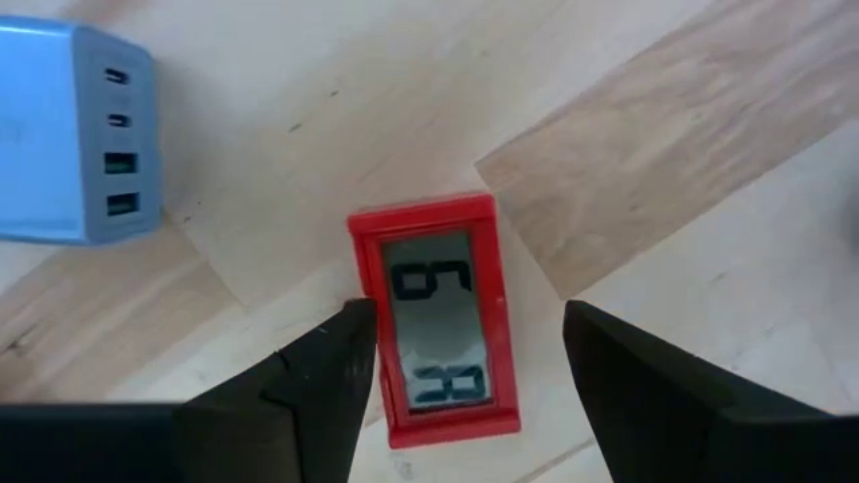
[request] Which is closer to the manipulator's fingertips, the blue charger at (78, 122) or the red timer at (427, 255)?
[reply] The red timer.
